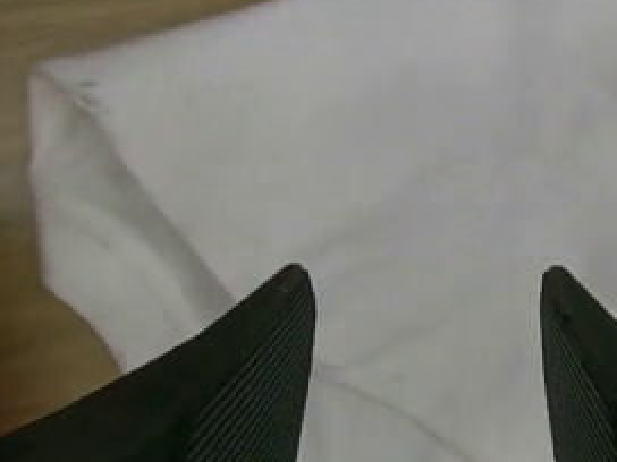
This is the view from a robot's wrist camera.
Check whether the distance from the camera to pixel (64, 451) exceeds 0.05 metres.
Yes
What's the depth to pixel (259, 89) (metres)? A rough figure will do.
Roughly 0.28 metres
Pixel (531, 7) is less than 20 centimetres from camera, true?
No
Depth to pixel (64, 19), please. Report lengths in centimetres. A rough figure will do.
Roughly 28 centimetres
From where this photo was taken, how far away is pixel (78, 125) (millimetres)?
Roughly 283 millimetres
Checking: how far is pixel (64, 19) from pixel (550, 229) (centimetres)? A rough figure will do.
Roughly 17 centimetres
